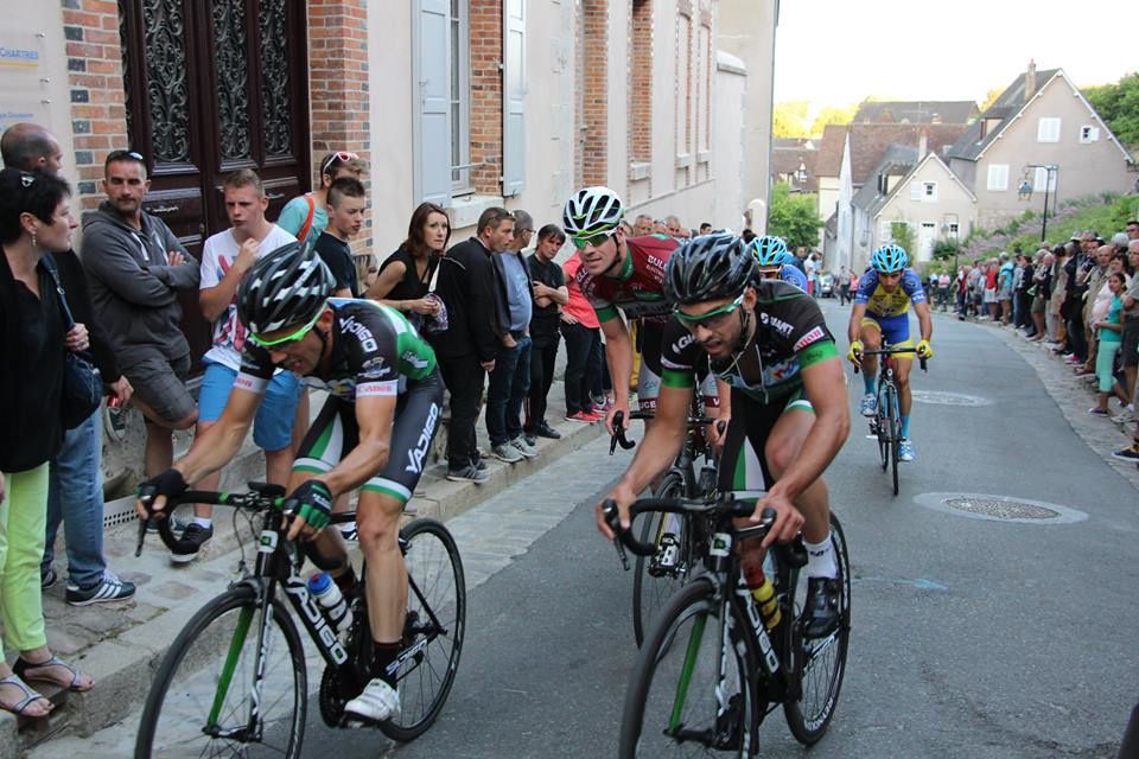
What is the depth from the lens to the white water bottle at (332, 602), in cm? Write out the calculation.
Opposite edges: (310, 574), (350, 628)
Actual size across the line of sight ≈ 24.7 cm
Size in the image = √((350 − 310)² + (628 − 574)²) = 67 px
Focal length ≈ 1170 px
Distance = focal length × actual size ÷ size in the image = 1170 × 24.7 ÷ 67 = 431.3 cm
